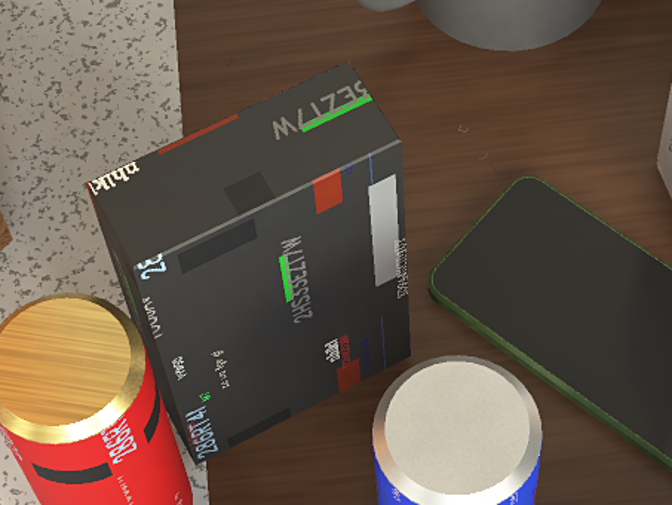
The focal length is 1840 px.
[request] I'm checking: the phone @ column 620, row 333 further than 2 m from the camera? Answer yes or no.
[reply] no
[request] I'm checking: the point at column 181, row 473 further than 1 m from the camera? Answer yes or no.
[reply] no
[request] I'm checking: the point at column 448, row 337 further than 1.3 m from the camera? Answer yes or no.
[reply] no
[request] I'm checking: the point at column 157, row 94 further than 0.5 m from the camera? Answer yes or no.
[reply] yes
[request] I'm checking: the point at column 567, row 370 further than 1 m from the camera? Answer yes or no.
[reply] no
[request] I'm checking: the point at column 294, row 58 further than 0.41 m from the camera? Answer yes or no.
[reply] yes
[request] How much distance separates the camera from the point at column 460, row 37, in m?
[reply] 0.798 m
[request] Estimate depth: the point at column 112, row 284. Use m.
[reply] 0.753 m
